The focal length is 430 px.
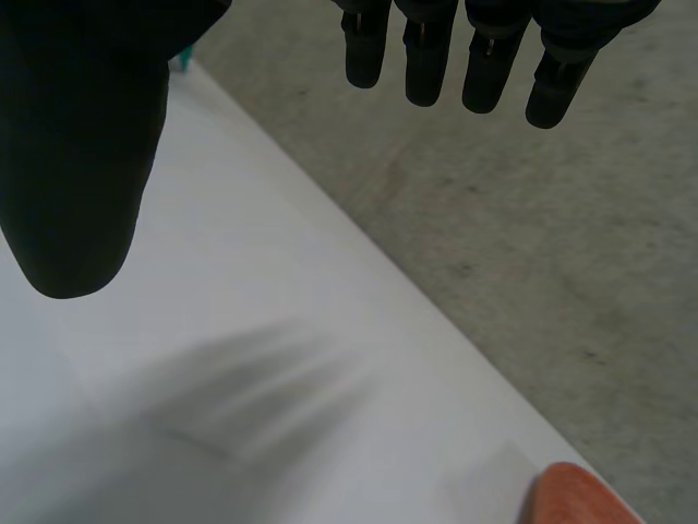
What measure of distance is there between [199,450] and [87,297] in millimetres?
101

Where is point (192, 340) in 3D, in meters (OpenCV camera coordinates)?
(-0.091, 0.049, 0.256)

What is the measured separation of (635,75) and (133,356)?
0.652 metres

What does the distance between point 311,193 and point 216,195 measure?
0.267 m

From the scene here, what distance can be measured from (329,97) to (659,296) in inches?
22.63

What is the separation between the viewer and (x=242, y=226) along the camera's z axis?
0.419 metres

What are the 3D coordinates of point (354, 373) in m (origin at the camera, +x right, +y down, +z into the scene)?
(0.008, 0.093, 0.348)

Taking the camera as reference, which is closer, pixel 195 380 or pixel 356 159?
pixel 195 380

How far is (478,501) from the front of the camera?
1.062 ft

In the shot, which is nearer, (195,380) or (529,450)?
(195,380)

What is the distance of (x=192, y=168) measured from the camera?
0.442 m

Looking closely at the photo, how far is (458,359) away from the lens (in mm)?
549

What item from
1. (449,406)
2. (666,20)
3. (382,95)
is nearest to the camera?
(449,406)

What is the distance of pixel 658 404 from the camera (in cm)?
54.9

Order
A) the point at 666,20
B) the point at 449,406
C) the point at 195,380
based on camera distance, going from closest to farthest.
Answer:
the point at 195,380
the point at 449,406
the point at 666,20

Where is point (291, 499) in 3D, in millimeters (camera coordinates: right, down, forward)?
(-27, 122, 216)

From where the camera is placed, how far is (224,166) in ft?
1.671

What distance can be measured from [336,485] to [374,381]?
0.405 feet

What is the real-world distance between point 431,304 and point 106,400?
53.2 centimetres

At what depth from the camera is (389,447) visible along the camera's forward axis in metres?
0.304

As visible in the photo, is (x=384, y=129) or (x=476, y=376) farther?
(x=384, y=129)

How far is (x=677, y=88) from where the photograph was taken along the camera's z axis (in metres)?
0.531

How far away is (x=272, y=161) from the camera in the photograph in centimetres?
67.6
